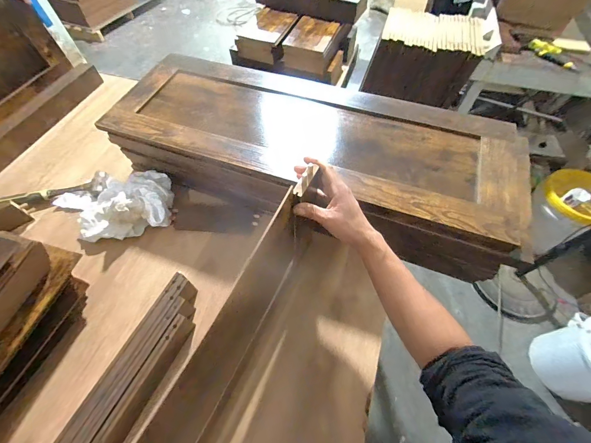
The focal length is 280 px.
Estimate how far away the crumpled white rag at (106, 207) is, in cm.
63.5
